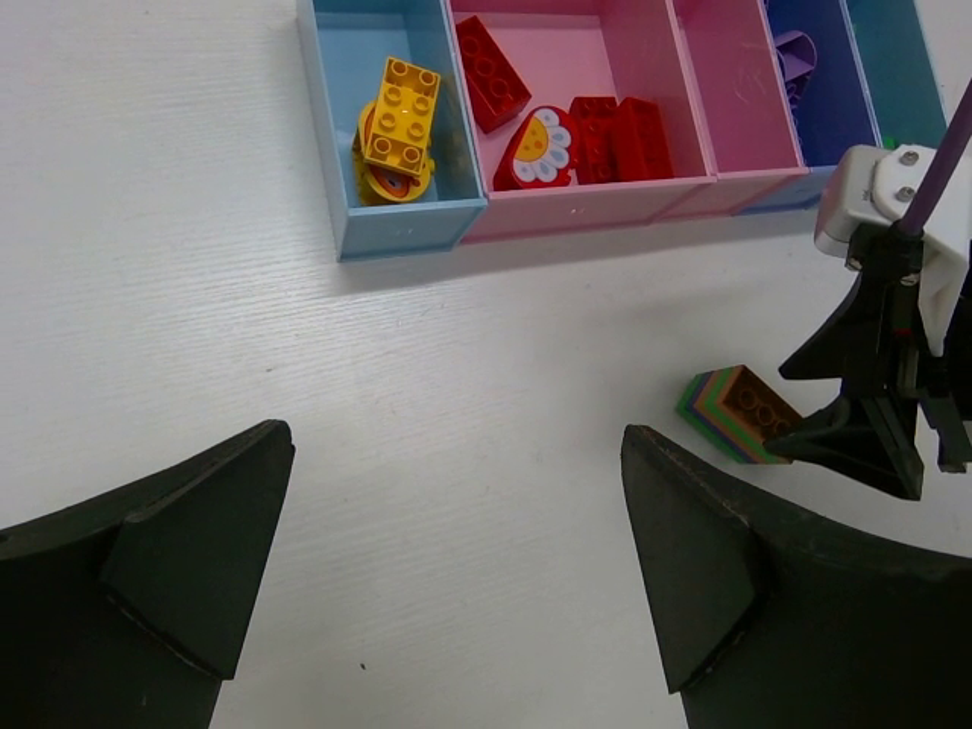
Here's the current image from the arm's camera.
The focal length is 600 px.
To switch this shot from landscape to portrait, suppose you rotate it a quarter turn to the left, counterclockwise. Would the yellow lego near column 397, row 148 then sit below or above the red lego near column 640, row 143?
below
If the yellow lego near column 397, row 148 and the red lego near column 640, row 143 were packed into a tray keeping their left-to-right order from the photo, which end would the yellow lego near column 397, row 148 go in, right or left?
left
